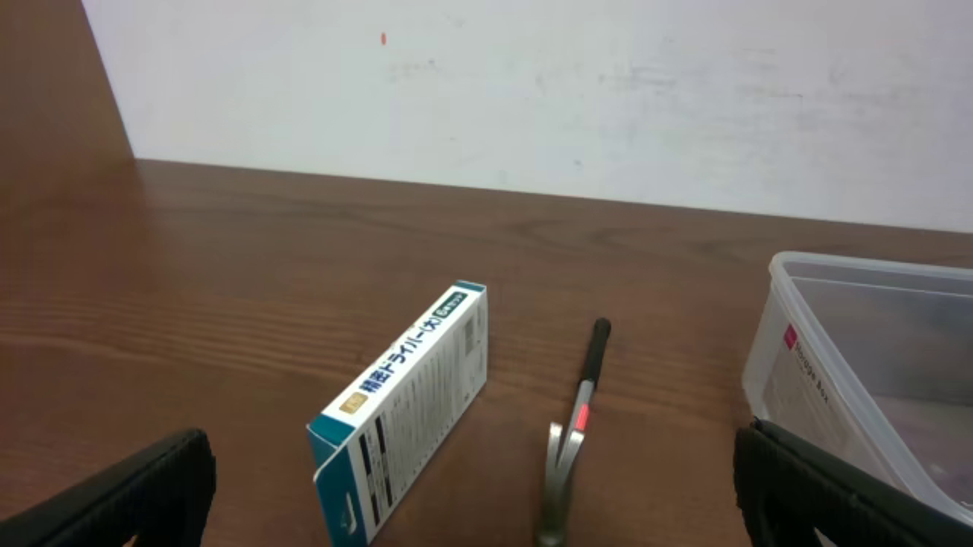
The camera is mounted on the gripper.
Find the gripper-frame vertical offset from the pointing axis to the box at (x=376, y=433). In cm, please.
Down 9.0 centimetres
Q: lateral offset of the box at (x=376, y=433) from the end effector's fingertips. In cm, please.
Left 5.0 centimetres
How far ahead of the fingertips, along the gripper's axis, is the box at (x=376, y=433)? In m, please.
0.097 metres
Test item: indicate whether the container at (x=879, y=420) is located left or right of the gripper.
Right
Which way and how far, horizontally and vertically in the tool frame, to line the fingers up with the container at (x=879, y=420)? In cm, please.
Right 15.7 centimetres / down 6.6 centimetres
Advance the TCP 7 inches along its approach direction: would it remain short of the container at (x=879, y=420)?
Nope
